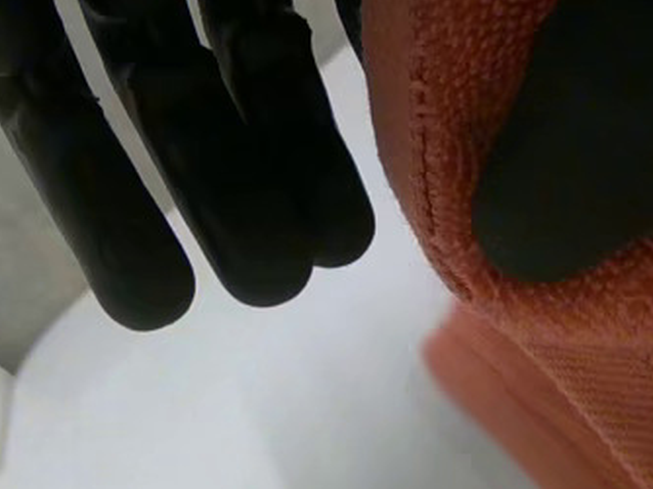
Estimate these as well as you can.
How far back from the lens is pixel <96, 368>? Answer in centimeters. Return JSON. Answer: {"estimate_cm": 46.7}
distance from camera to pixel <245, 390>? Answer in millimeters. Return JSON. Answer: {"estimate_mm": 323}
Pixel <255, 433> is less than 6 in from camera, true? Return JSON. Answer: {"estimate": false}
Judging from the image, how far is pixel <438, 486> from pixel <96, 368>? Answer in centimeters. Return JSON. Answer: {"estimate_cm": 30.8}
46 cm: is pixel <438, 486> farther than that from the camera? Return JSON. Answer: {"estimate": false}
